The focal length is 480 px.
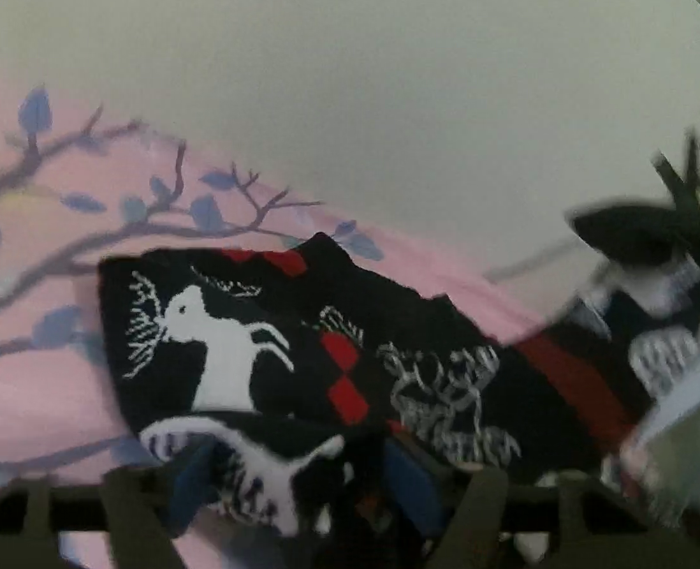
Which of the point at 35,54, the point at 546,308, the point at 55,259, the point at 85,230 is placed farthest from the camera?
the point at 546,308

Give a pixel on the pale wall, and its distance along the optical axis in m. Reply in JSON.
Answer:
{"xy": [293, 54], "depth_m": 0.302}

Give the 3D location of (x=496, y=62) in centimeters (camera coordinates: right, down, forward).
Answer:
(11.7, -17.5, 33.2)

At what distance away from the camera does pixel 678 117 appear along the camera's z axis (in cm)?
38.6

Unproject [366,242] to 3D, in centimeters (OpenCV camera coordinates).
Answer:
(1.4, -3.6, 40.4)

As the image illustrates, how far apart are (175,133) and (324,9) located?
0.139 meters

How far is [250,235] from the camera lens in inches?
12.19

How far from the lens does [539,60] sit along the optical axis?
1.098 ft

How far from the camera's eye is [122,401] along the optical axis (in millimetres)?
150

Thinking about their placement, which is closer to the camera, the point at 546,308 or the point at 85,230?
the point at 85,230

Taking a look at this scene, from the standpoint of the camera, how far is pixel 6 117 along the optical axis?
9.32 inches

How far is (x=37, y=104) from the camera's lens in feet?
0.851

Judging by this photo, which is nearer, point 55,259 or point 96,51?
point 55,259

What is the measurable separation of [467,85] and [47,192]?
0.991 feet

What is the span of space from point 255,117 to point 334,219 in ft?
0.356

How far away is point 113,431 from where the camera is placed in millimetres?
144

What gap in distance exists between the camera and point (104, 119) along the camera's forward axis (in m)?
0.292

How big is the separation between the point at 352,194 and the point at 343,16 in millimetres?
149

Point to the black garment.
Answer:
(293, 341)
